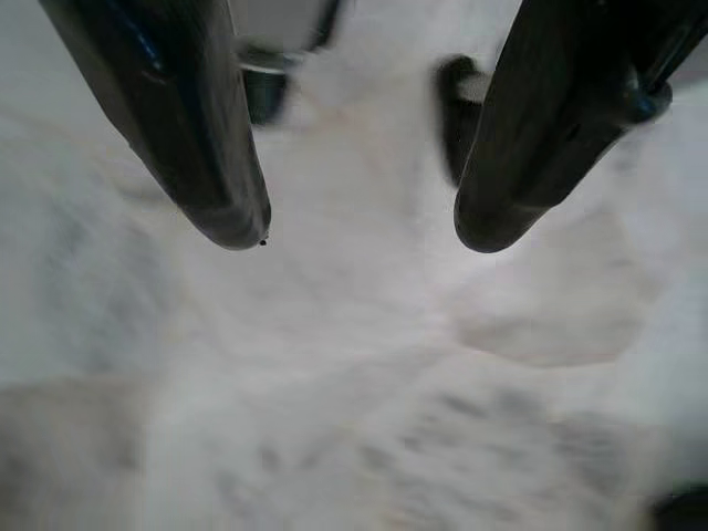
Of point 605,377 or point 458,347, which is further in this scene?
point 605,377

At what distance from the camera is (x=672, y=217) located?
79.7 centimetres

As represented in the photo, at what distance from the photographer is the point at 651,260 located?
2.616 ft

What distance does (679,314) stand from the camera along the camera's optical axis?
2.706 feet

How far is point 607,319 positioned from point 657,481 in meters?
0.36

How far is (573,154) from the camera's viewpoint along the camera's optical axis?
0.06 metres

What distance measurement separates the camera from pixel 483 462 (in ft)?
2.48

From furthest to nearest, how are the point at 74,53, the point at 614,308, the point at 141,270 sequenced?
the point at 614,308 > the point at 141,270 > the point at 74,53

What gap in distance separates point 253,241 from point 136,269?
0.54 meters

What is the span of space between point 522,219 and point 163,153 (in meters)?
0.06

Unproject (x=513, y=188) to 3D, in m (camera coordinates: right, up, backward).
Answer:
(0.027, 0.012, -0.074)

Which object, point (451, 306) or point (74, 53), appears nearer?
point (74, 53)

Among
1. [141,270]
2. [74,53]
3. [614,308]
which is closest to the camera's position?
[74,53]

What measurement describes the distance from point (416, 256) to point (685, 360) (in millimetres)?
611

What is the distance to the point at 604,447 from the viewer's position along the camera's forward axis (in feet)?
2.69

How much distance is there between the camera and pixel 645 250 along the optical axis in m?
0.79

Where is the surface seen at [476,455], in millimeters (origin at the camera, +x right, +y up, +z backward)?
(206, -331, -750)

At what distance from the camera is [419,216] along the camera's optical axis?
64.1 centimetres

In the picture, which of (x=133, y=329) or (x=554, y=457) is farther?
(x=554, y=457)

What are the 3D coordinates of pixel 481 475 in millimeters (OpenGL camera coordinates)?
(219, -370, -759)

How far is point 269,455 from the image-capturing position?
0.69m

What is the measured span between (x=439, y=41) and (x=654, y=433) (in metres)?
0.82

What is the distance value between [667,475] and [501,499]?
1.184 feet
